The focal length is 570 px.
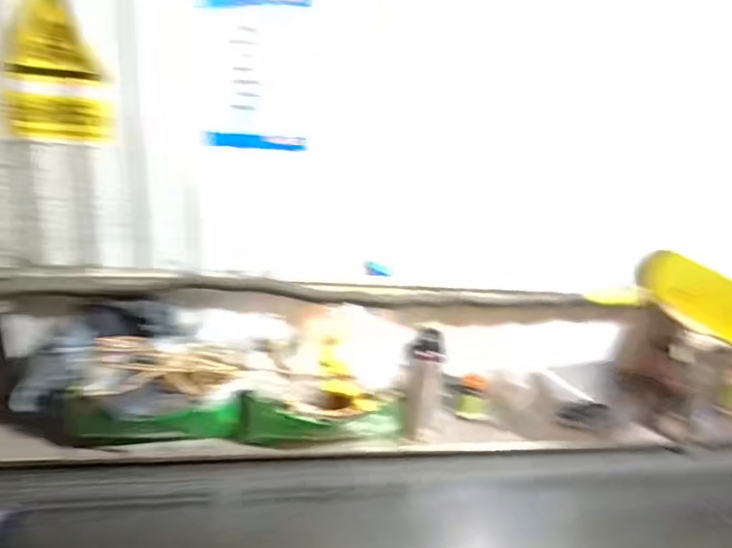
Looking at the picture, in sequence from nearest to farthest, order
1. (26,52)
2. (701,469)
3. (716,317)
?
1. (26,52)
2. (716,317)
3. (701,469)

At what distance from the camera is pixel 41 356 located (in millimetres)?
1134

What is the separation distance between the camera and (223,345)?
1.215m

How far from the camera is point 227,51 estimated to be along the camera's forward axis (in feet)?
3.330

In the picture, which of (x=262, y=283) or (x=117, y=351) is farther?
(x=262, y=283)

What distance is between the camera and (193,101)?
1.034 meters

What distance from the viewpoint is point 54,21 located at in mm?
946

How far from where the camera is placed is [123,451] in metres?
1.054

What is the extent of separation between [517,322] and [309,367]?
0.507 metres

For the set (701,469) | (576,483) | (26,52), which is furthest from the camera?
(576,483)

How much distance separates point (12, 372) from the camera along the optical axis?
1126 mm

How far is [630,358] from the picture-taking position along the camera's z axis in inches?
48.74

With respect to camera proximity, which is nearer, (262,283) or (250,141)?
(250,141)

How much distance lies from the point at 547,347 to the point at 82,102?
1.076 m

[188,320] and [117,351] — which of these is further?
[188,320]

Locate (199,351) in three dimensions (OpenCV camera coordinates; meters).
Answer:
(-0.332, 0.156, 1.145)

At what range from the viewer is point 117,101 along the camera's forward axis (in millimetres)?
1015

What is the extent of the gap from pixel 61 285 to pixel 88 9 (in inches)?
19.53

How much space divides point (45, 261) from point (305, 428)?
1.943 feet

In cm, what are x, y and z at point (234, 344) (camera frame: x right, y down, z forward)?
(-27.9, 15.0, 121.9)

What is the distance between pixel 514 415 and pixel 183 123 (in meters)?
0.922

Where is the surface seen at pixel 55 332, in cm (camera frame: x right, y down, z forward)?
(-61.3, 11.5, 113.3)

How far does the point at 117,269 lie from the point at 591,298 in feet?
3.232
